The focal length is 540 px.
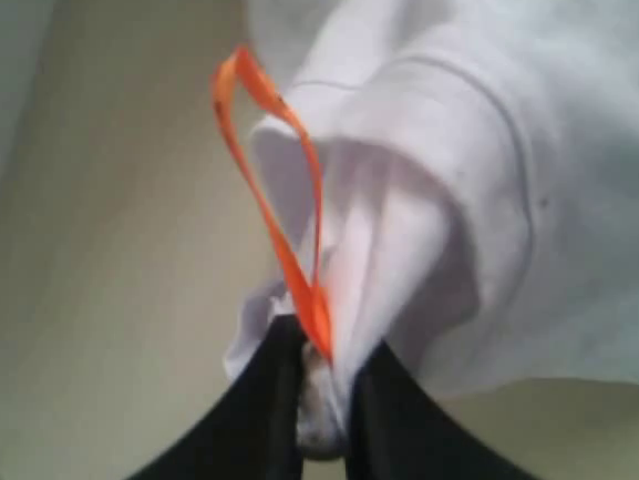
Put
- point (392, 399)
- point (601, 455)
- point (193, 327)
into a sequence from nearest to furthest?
point (392, 399) < point (601, 455) < point (193, 327)

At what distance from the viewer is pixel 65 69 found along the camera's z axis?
0.49m

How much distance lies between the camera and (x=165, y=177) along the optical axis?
428 mm

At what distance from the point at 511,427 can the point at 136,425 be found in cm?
28.4

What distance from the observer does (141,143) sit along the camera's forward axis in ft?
1.45

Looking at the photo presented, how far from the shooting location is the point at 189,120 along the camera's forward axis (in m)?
0.41

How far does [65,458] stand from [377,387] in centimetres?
47.8

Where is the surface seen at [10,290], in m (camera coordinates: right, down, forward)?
(-0.294, 0.048, 0.526)

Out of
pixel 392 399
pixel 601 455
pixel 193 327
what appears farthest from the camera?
pixel 193 327

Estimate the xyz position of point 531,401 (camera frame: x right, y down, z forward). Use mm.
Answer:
(109, 83, 290)

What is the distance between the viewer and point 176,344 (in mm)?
418

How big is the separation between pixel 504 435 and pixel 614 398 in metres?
0.06

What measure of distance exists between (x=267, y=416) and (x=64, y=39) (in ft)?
1.68

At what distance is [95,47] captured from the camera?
0.47 metres

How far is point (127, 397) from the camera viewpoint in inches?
17.39

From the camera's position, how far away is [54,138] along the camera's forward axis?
1.637 feet

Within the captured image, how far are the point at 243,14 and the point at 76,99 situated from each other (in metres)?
0.19

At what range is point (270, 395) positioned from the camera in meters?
0.08

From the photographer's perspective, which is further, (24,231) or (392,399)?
(24,231)

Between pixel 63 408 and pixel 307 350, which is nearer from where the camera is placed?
pixel 307 350

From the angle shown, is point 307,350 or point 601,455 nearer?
point 307,350

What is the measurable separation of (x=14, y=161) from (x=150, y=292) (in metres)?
0.21

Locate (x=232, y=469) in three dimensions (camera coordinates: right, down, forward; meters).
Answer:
(-0.010, 0.026, 0.065)
